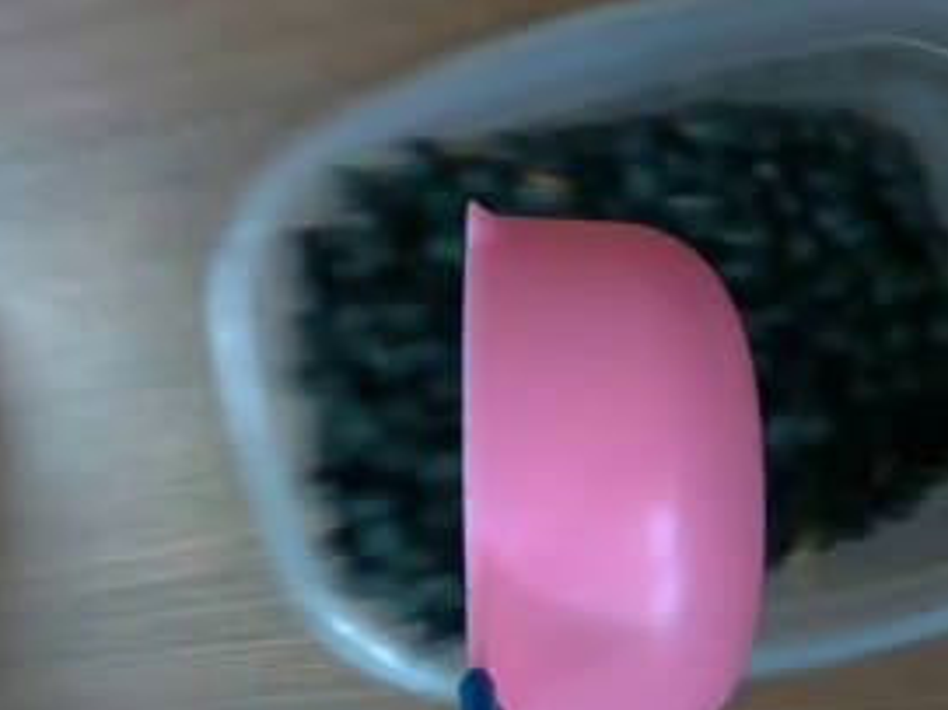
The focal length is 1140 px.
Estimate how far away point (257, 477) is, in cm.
22.2
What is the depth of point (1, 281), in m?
0.30
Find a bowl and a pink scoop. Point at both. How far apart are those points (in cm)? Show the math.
Bowl: pixel (904, 47), depth ~ 19.1 cm
Pink scoop: pixel (610, 368), depth ~ 15.2 cm
Offset in the image plane ~ 8.0 cm
Depth offset = 19.1 - 15.2 = 3.9 cm
Straight-line distance = sqrt(offset in the image plane**2 + depth offset**2) = sqrt(8.0**2 + 3.9**2) = 8.9 cm
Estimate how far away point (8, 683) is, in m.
0.33
